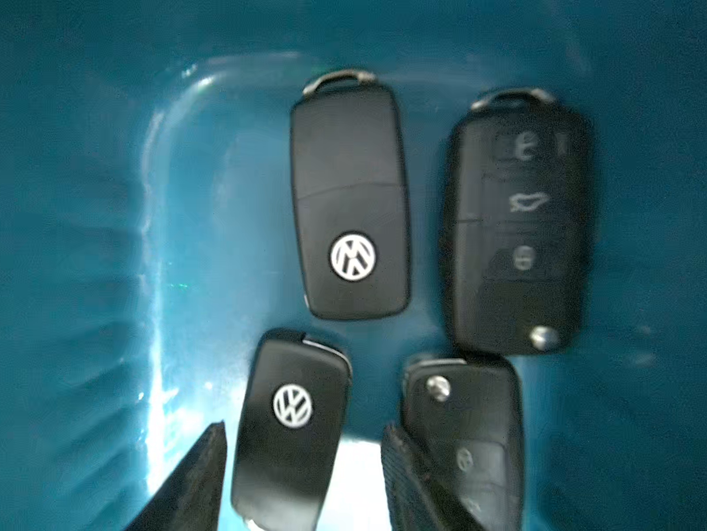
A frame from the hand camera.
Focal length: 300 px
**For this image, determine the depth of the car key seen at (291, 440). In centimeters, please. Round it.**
9 centimeters.

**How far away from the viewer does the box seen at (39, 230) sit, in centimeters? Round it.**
7 centimeters.

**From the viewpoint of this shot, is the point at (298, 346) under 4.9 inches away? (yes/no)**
Yes.

